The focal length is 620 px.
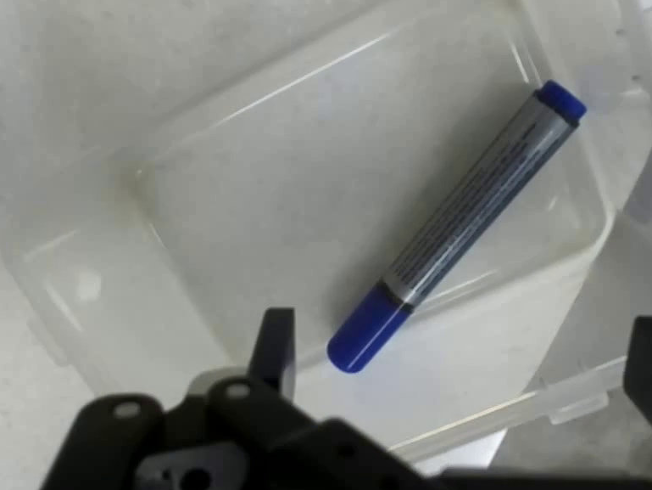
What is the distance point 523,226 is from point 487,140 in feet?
0.118

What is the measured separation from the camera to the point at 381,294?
0.794 ft

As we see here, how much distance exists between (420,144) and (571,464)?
125.0 centimetres

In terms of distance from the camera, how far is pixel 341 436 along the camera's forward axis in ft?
0.309

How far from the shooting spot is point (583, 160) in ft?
0.738

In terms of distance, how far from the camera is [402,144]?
0.752ft

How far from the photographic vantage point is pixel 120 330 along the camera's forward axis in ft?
0.870

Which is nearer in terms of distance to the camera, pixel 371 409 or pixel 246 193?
pixel 246 193

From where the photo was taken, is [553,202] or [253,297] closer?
[553,202]

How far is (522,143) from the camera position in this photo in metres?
0.207

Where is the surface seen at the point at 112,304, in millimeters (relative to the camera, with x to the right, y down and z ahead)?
(-89, 25, 262)

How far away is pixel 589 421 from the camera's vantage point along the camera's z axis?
1.240 meters

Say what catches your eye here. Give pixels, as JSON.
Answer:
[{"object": "clear rectangular plastic lunch box", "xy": [286, 204]}]

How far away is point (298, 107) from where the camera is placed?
0.228 meters

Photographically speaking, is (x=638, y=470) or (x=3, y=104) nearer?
(x=3, y=104)

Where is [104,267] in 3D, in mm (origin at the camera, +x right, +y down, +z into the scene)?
(-90, 9, 257)

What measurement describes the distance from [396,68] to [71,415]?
206mm

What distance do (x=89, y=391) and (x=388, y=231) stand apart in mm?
151
